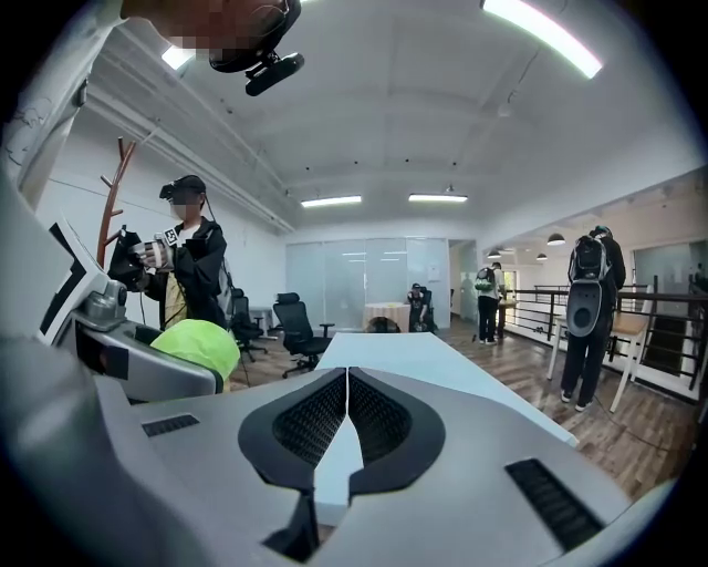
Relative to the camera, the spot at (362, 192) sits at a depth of 3.8 meters.
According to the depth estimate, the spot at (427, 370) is 0.7 meters from the camera.
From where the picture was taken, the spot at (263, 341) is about 3.0 meters away.
